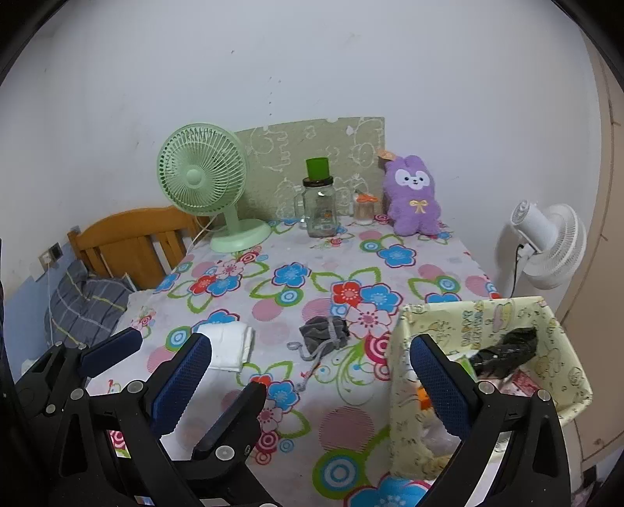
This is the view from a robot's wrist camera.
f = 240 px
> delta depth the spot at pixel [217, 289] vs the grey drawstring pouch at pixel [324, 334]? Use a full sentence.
How much farther the spot at pixel [217, 289] is than the grey drawstring pouch at pixel [324, 334] from the camera: 0.160 metres.
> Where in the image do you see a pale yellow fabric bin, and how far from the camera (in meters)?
[479, 318], 0.206 metres
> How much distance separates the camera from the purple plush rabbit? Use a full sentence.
The distance from the camera to the purple plush rabbit is 0.514 metres.
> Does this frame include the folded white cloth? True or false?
True
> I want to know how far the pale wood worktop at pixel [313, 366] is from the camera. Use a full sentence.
I don't see the pale wood worktop anywhere in the frame.
